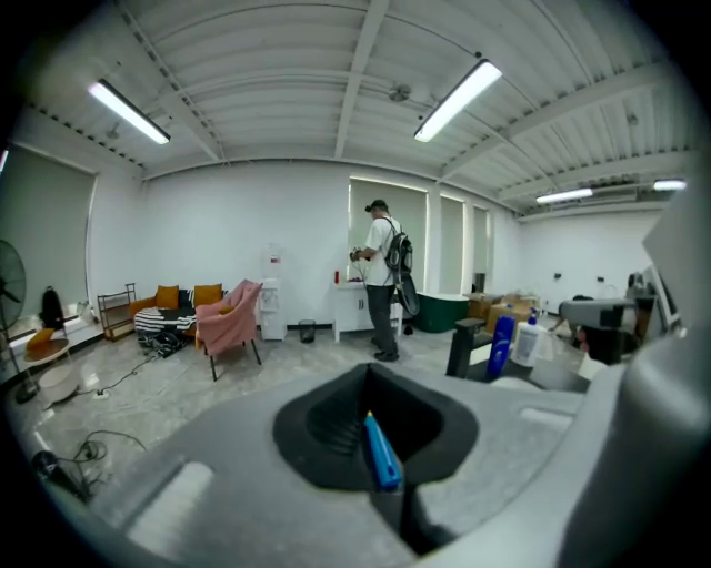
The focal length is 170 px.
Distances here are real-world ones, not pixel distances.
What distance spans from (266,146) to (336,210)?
1.451 m

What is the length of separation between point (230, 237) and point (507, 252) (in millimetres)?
5728

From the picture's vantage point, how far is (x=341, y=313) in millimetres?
2124

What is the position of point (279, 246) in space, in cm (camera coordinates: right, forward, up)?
(-112.7, 209.5, 48.1)

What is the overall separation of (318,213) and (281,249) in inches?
30.11

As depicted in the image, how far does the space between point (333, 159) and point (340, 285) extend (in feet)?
6.187

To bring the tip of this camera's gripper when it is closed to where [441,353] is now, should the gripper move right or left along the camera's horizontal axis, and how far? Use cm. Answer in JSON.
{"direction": "right", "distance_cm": 94.5}

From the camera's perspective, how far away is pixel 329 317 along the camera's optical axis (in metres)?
2.562

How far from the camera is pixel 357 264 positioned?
2.612m

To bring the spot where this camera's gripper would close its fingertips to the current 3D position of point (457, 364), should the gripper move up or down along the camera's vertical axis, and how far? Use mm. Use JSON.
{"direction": "down", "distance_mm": 154}

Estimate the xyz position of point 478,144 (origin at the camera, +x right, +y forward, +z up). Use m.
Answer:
(1.612, 1.664, 1.935)

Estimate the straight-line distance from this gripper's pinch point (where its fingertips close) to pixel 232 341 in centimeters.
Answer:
177.3

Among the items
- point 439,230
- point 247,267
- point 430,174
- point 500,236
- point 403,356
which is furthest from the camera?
point 500,236

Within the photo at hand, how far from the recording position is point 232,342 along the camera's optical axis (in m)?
1.288

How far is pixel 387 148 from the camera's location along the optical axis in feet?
6.887

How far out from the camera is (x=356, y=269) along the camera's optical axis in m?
2.621

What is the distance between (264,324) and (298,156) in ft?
7.938

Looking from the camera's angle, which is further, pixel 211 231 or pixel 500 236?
pixel 500 236

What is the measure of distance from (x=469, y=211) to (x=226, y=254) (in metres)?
4.530

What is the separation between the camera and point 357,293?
7.022 ft

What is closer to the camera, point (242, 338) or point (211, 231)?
point (242, 338)

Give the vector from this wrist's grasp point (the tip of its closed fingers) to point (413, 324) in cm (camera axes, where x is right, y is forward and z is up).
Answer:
(87.3, 268.3, -68.0)

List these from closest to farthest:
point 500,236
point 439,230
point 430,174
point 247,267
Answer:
1. point 247,267
2. point 430,174
3. point 439,230
4. point 500,236

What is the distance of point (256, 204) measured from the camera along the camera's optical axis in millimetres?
2105

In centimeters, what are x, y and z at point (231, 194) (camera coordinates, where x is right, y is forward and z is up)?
(-198.1, 197.5, 132.8)

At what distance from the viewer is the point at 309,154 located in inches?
79.82

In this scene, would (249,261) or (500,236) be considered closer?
(249,261)
